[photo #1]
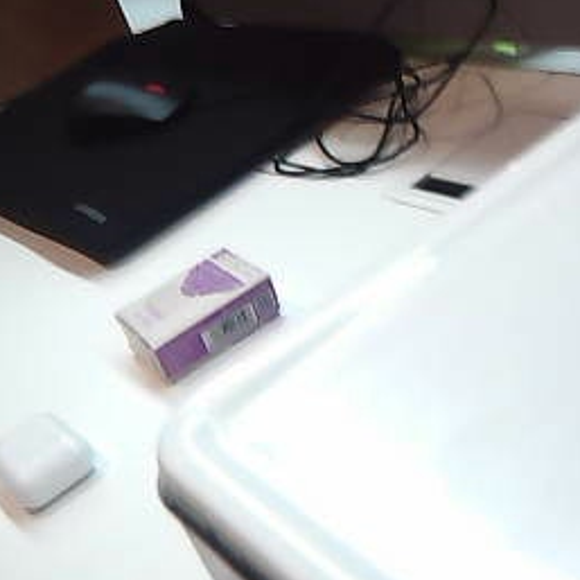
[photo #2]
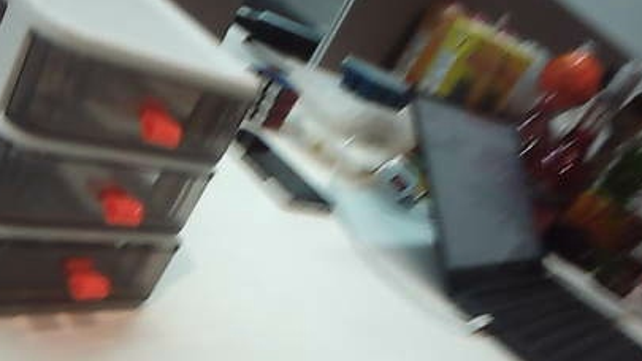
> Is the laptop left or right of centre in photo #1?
left
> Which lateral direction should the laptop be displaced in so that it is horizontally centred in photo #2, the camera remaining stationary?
left
